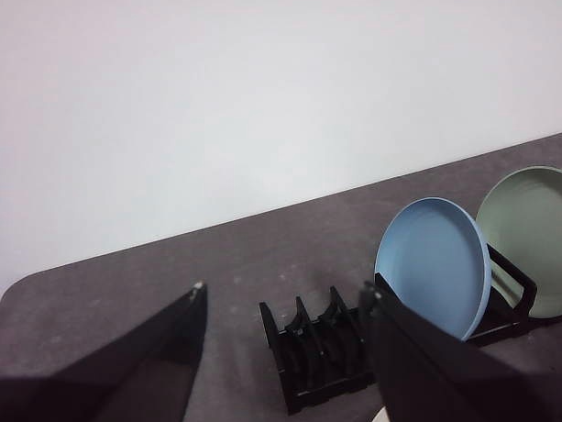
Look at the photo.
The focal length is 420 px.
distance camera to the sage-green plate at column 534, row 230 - 57.2 cm
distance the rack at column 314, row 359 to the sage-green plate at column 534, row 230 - 34.8 cm
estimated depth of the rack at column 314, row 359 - 54.4 cm
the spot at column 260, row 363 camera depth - 57.8 cm
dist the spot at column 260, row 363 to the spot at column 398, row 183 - 53.3 cm
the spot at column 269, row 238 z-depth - 82.5 cm
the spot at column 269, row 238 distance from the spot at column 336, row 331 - 29.4 cm
